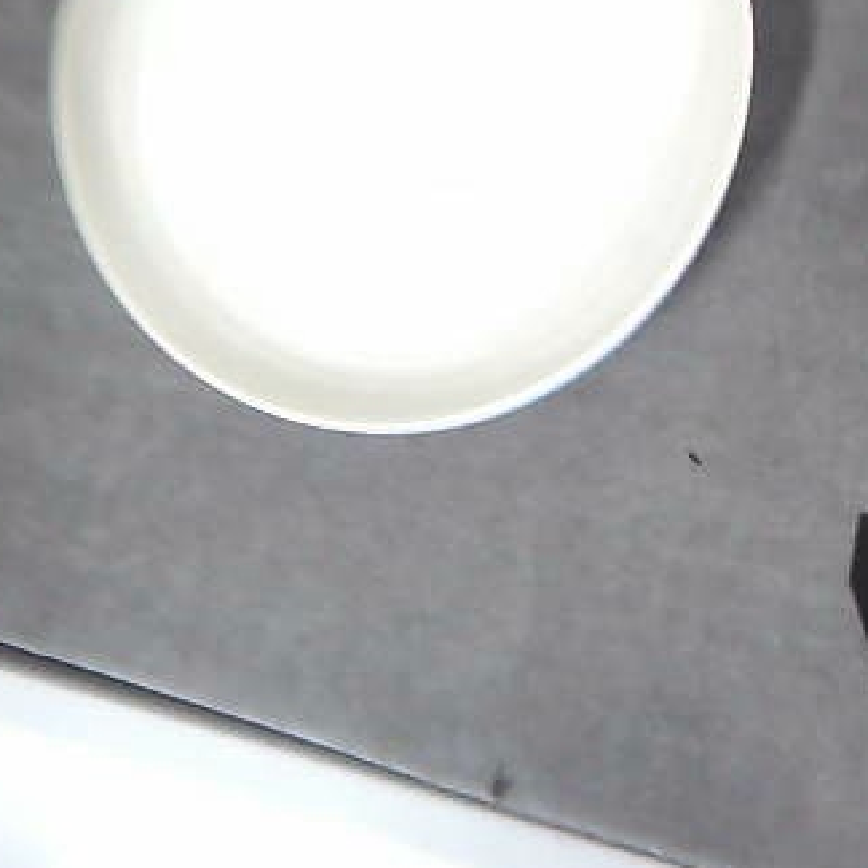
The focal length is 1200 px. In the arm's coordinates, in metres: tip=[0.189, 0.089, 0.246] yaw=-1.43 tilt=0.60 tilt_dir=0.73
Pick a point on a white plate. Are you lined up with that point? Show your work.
White plate: pixel (403, 65)
Where the gripper would land if lowered straight down: (698, 462)
Gap right in the image ≈ -0.083 m
Gap up in the image ≈ 0.117 m
Image right, in the arm's axes = (cos(yaw), sin(yaw)) = (cos(-1.43), sin(-1.43)) = (0.140, -0.990)
Image up, in the arm's axes = (-sin(yaw), cos(yaw)) = (0.990, 0.140)
Move = gap right * image right + gap up * image up = -0.083 * (0.140, -0.990) + 0.117 * (0.990, 0.140) = (0.104, 0.099) m
Target = tip + move = (0.189, 0.089) + (0.104, 0.099) = (0.293, 0.188) m
Distance to move = sqrt(0.104^2 + 0.099^2) = 0.144 m
Lined up (within 0.02 m)? 0.144 >= 0.02, so no
